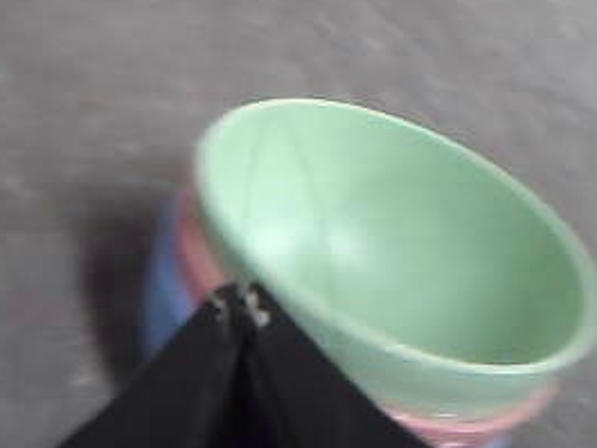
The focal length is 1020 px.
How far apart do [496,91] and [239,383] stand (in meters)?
0.68

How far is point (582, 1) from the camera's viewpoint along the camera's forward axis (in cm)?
102.5

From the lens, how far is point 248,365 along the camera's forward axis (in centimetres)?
11.2

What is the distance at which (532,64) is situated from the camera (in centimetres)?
84.2

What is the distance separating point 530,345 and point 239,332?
0.29m

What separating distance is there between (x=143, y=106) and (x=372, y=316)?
0.18 metres

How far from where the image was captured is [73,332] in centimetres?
41.1

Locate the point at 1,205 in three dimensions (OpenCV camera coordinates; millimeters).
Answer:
(-129, -8, 439)

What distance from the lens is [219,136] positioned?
37.9 cm

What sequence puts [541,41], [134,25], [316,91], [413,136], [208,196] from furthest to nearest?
[541,41], [316,91], [134,25], [413,136], [208,196]

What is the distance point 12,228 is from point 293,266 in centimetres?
12.1

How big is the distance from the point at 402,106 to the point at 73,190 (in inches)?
10.99

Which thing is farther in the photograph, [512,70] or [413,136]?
[512,70]

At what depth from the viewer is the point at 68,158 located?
1.583ft

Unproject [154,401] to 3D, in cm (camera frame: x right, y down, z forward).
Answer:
(-1.4, 1.7, 9.9)

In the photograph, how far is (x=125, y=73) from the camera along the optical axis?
55.3 centimetres

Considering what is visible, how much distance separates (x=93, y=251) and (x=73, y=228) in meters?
0.01

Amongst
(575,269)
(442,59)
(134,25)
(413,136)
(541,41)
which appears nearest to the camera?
(575,269)

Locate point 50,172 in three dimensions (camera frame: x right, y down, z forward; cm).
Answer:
(-11.5, -2.4, 46.9)

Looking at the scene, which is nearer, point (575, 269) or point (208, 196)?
point (208, 196)

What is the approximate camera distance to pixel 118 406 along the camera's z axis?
0.10 metres

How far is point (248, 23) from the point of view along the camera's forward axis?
2.169 feet

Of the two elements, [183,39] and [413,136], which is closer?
[413,136]
